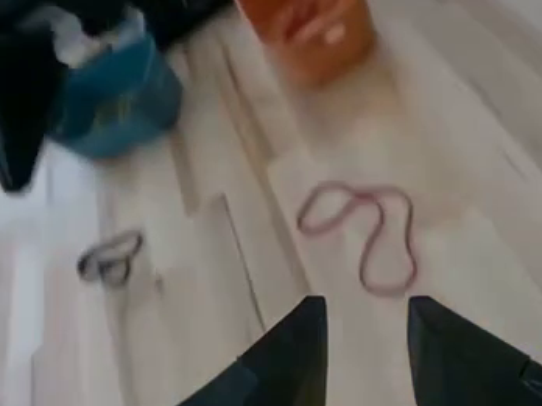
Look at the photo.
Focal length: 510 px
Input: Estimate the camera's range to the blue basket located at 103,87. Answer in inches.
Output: 25.1 inches
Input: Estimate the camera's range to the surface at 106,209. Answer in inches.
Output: 21.5 inches
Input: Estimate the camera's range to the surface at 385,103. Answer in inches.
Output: 16.8 inches
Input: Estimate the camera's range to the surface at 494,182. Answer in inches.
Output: 13.2 inches
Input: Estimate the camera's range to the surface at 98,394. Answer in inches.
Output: 16.4 inches
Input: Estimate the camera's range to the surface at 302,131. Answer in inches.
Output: 18.0 inches
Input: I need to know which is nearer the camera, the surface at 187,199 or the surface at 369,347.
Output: The surface at 369,347
